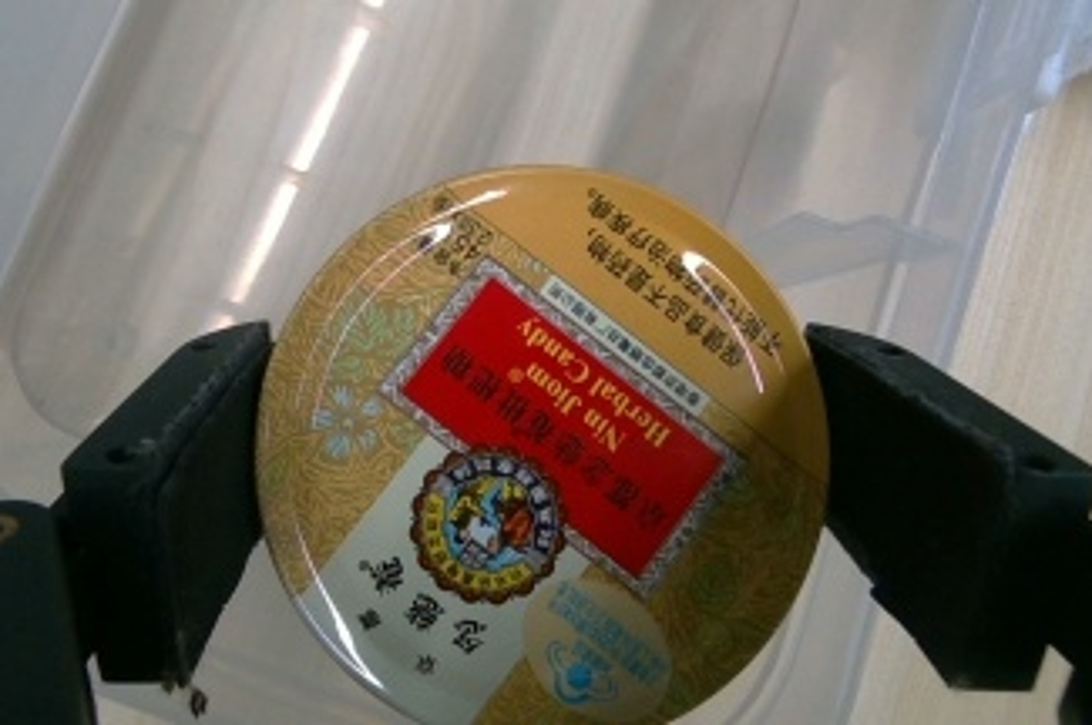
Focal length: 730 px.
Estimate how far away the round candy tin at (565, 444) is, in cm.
8.5
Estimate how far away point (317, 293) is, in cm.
8.5
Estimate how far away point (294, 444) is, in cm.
8.3
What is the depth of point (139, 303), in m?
0.202
